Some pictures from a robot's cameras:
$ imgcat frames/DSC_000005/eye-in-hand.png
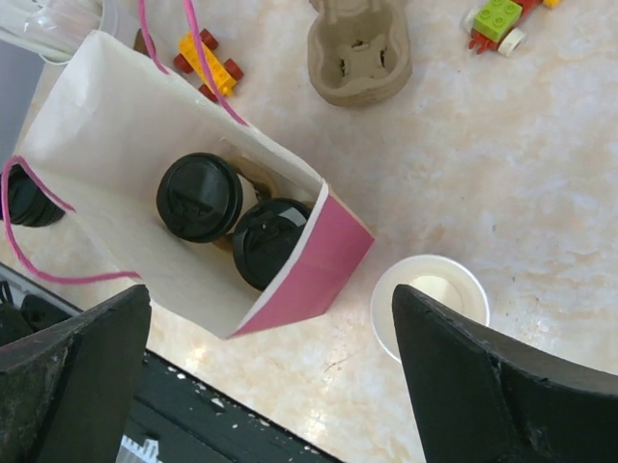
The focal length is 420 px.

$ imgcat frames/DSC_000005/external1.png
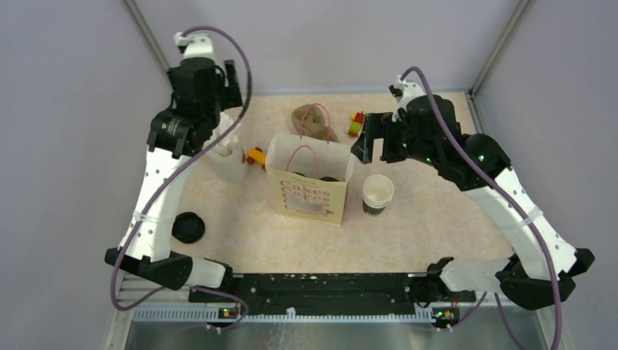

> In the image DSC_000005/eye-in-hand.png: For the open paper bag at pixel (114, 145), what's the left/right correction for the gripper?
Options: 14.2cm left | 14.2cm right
14.2cm left
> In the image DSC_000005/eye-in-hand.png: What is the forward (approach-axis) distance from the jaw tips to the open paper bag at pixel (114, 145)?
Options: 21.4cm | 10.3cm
21.4cm
